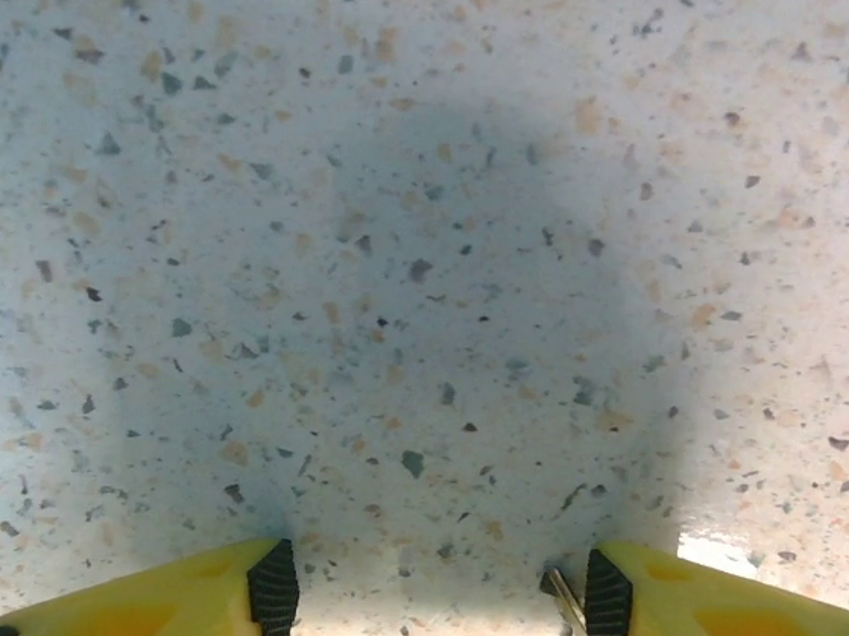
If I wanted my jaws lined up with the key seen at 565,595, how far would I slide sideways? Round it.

2 cm to the right.

